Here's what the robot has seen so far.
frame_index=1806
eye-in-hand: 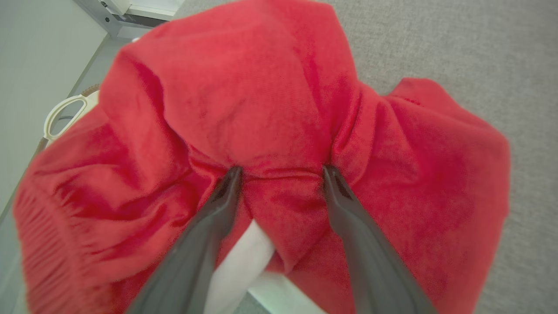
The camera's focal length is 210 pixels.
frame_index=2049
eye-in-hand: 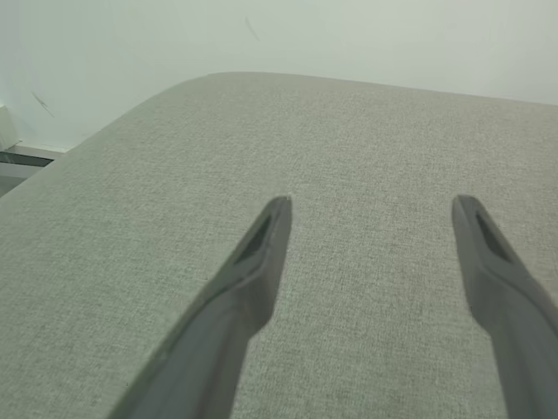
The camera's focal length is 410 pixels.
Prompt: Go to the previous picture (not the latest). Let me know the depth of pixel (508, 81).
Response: The camera is separated from pixel (508, 81) by 10.5 cm.

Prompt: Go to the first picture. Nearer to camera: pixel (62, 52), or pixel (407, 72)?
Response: Comparing how far pixel (62, 52) and pixel (407, 72) are from the camera, the nearer is pixel (407, 72).

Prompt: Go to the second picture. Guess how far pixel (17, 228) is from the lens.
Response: The photo places pixel (17, 228) at a depth of 31.8 cm.

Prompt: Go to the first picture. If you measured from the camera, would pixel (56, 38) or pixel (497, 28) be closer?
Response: Measured from the camera, the closer of pixel (56, 38) and pixel (497, 28) is pixel (497, 28).

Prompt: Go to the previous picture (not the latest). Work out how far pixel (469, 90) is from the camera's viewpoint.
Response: Pixel (469, 90) is at a depth of 10.6 cm.

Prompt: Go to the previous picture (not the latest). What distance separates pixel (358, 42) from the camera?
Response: Along the camera's viewing axis, pixel (358, 42) is 12.5 cm out.

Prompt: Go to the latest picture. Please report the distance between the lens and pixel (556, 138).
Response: Pixel (556, 138) appears at a camera distance of 32.4 cm.

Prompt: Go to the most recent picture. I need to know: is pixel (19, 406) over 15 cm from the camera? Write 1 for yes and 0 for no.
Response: 1

